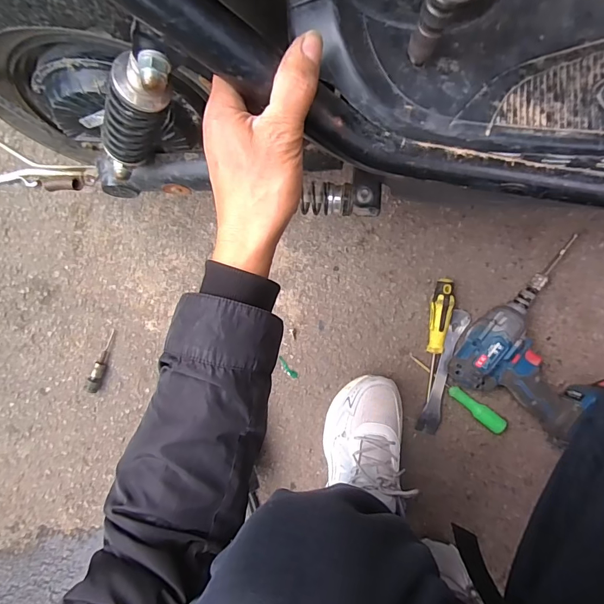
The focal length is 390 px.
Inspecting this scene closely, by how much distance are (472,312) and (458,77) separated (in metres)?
0.39

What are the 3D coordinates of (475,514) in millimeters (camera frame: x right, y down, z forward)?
(278, 343, 618)

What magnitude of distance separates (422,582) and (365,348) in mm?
441

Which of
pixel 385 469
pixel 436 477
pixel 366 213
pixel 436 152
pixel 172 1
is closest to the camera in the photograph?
pixel 172 1

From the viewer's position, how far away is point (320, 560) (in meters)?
0.17

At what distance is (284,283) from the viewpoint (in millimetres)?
629

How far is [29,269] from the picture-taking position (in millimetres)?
645

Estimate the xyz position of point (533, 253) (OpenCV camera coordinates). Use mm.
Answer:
(344, -70, 604)

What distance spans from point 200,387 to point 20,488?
0.63m

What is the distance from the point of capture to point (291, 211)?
0.886 feet

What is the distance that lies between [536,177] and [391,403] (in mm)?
347

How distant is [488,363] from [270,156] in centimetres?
44.5

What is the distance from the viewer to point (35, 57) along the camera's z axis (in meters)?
0.40

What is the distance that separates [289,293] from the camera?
2.063ft

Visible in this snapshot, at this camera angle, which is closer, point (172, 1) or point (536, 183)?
point (172, 1)

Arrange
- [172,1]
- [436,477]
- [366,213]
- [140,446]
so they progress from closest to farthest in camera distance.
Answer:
[172,1], [140,446], [366,213], [436,477]

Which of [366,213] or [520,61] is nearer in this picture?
[520,61]

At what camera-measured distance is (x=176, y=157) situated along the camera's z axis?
1.343 feet

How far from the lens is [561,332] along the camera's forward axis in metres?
0.61

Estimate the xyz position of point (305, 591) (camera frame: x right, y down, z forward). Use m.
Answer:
(0.001, 0.126, 0.162)

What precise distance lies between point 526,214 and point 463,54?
373 mm

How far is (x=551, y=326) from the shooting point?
61.1cm

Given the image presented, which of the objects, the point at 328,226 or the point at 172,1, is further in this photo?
the point at 328,226
